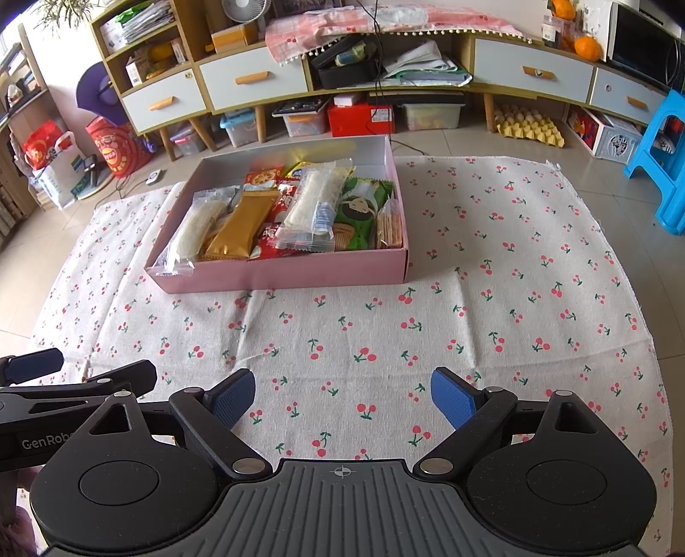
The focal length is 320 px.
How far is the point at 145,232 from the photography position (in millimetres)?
382

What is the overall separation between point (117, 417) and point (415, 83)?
1.078 metres

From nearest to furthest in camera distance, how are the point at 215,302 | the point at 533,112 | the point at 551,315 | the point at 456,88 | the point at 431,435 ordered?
the point at 431,435
the point at 551,315
the point at 215,302
the point at 456,88
the point at 533,112

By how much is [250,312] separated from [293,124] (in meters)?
1.008

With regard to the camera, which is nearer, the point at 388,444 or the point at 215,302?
the point at 388,444

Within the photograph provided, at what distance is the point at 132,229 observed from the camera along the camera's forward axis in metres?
0.395

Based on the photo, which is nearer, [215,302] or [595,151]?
[215,302]

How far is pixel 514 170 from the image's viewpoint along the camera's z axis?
35.7 cm

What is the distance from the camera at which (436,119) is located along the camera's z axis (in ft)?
3.250

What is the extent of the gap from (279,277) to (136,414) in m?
0.220

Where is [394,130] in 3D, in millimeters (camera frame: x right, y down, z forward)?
(177, -579, 1014)

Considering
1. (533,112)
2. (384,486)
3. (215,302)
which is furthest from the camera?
(533,112)

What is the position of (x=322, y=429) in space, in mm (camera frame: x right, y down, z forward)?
(-16, 98, 220)

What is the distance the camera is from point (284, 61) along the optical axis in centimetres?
81.2

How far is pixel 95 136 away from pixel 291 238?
1.520 metres

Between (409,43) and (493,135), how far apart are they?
0.454m

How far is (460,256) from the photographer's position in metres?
0.292

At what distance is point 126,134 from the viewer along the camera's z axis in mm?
1084

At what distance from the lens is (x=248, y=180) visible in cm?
38.0

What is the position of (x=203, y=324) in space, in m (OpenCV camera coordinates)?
(-0.131, 0.027, 0.278)

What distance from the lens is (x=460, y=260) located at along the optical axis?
290mm

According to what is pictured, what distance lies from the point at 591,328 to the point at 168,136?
4.826 ft
